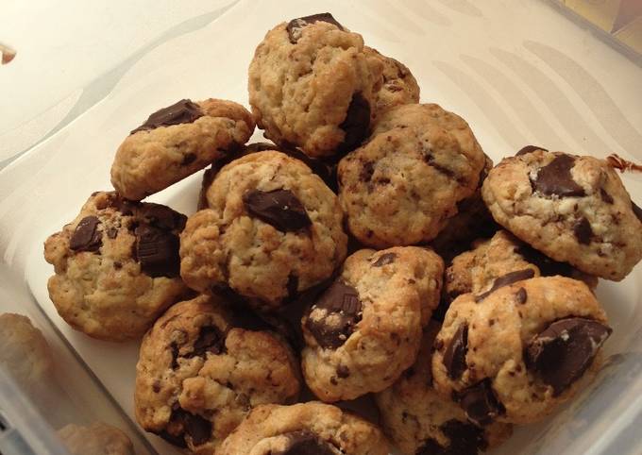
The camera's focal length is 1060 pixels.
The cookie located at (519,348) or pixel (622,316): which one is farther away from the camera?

pixel (622,316)

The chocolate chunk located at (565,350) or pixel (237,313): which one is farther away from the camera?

pixel (237,313)

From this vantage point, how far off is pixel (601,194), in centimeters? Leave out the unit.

30.2

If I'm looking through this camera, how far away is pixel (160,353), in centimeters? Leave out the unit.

31.5

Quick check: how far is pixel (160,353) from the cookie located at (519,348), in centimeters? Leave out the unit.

10.7

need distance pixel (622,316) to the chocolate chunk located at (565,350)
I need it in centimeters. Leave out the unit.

6.9

